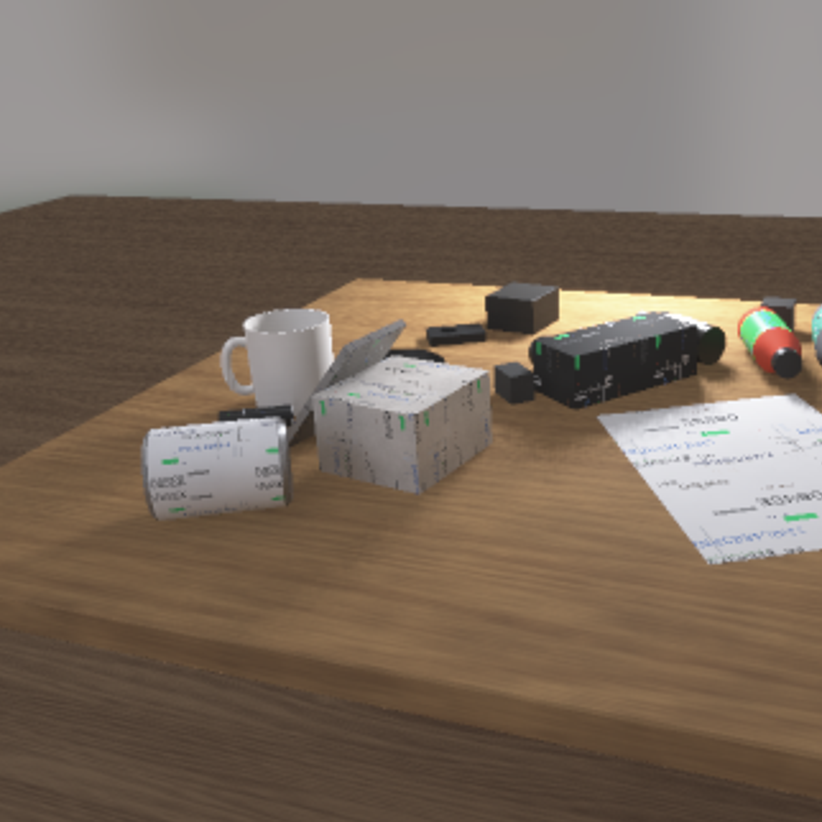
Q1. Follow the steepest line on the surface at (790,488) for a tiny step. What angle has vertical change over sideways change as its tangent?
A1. 0 deg

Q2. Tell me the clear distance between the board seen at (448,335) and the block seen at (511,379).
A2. 168 millimetres

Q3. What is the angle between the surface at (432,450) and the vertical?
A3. 0 deg

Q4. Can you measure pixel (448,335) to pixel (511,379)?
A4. 219 millimetres

